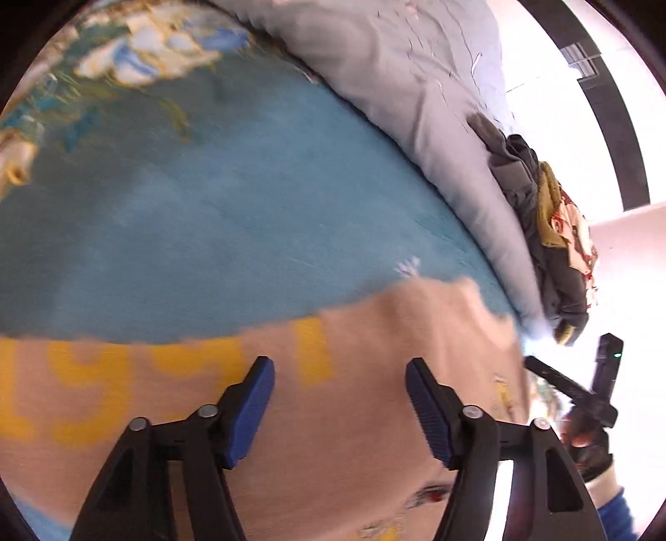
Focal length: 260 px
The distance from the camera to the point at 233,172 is 0.14 metres.
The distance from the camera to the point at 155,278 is 0.11 metres.
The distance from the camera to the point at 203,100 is 0.14 metres.
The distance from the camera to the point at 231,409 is 0.08 metres.
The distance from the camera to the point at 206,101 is 0.14 metres.
